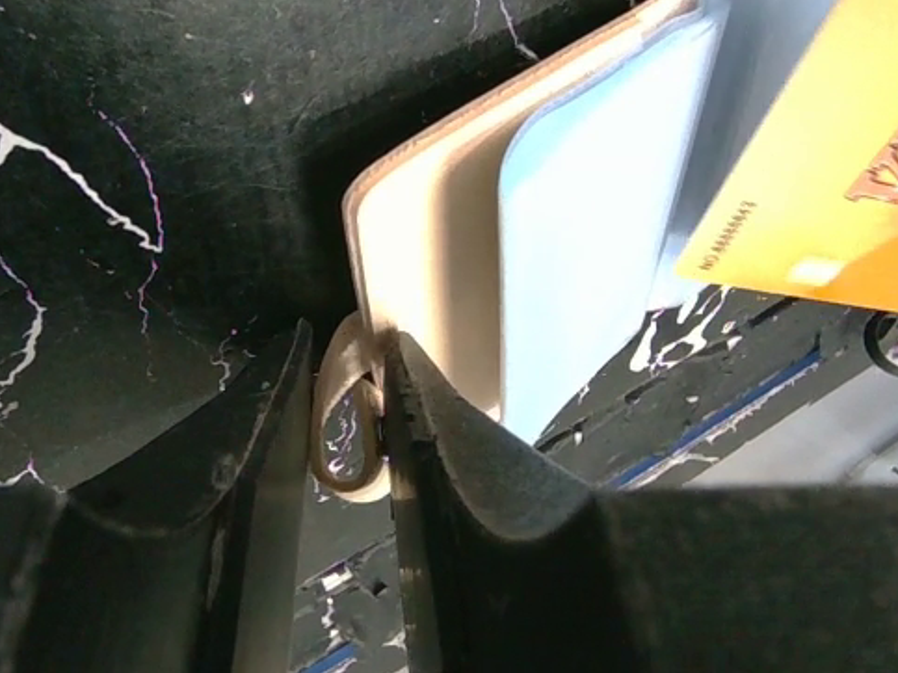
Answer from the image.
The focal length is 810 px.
Going 20 mm along the direction the fingers point: short of the wallet at (517, 220) still?
Answer: no
Along the gripper's forward direction, how far do the fingertips have left to the card holder at (621, 155) (millimetres)?
Answer: About 24 mm.
Which direction and how far sideways to align the fingertips with the wallet at (517, 220) (millimetres)?
Answer: About 30 mm right.
How much lateral travel brings the tool tip in line with the card holder at (621, 155) (millimetres)?
Answer: From here, 52 mm right.
